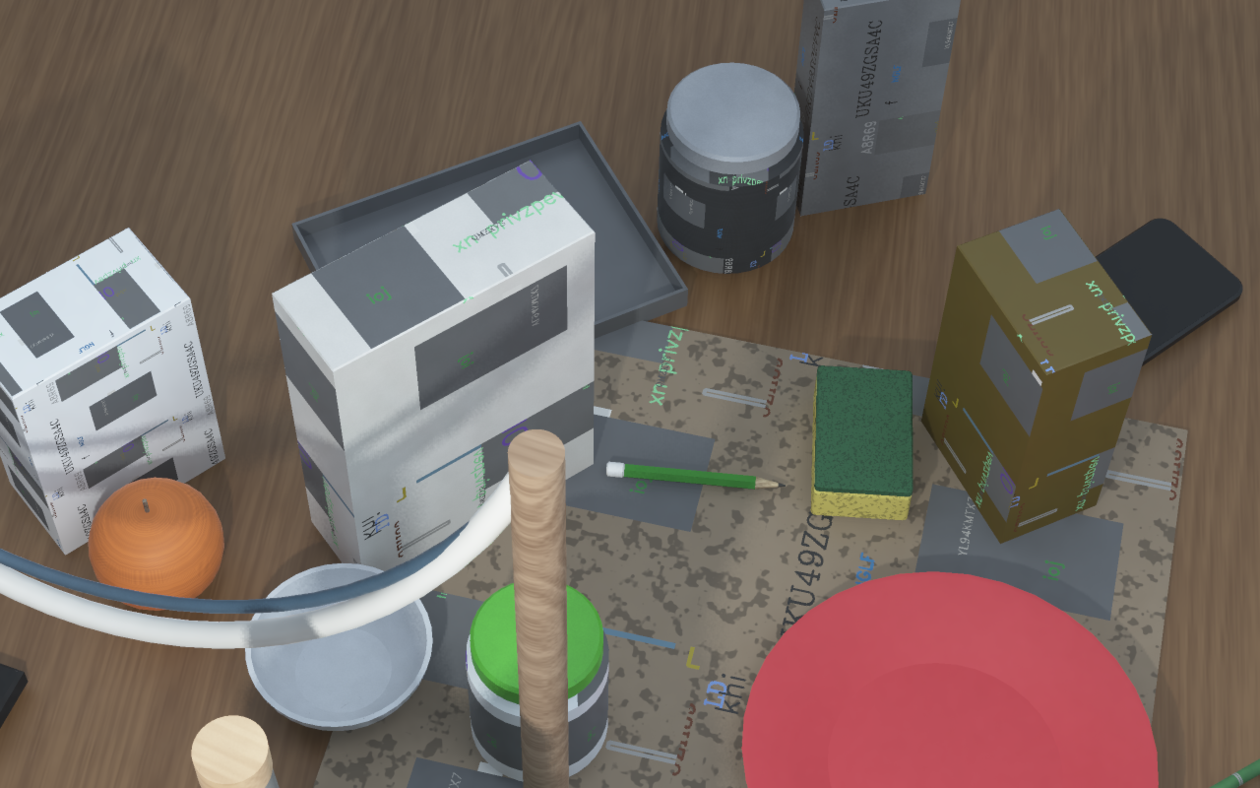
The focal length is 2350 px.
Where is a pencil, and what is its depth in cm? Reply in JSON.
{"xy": [688, 476], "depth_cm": 135.6}
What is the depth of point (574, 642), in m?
1.187
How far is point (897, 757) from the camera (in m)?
1.258
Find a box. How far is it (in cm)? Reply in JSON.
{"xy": [1032, 373], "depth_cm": 122.3}
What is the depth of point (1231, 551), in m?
1.345
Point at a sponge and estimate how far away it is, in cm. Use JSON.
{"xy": [862, 443], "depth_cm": 134.2}
